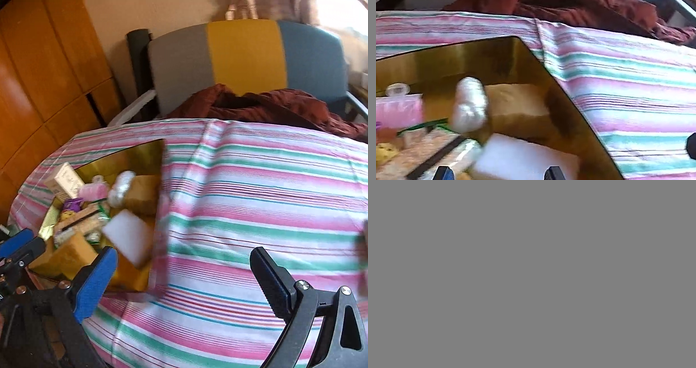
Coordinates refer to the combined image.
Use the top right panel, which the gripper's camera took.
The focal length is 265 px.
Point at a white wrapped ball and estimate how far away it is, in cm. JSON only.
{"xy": [468, 104], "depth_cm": 28.5}
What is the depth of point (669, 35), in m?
0.563
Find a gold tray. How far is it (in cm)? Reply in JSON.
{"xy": [586, 130], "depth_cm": 24.6}
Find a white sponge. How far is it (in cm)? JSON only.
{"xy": [525, 167], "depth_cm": 24.1}
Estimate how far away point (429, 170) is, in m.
0.196
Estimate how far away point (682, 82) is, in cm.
40.8
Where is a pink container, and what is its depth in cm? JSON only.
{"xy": [395, 106], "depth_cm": 28.1}
